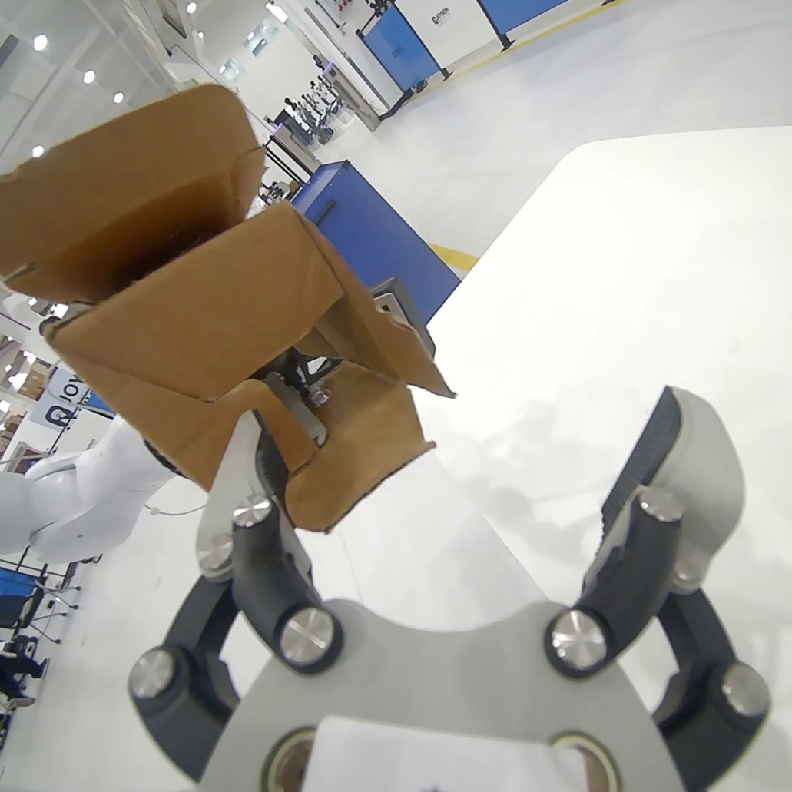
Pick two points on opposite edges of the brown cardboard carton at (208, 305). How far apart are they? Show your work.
Actual size ~ 13.6 cm
Opposite edges: (76, 138), (361, 497)
Apparent size = sqrt((361 - 76)**2 + (497 - 138)**2) = 458 px
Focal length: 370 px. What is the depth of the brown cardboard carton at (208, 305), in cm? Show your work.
Depth = focal length * actual size / apparent size = 370 * 13.6 / 458 = 11.0 cm
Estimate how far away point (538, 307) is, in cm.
53.5
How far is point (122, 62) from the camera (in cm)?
439.4
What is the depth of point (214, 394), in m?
0.124
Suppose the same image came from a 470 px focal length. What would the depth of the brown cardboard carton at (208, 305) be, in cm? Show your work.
Depth = focal length * actual size / apparent size = 470 * 13.6 / 458 = 14.0 cm
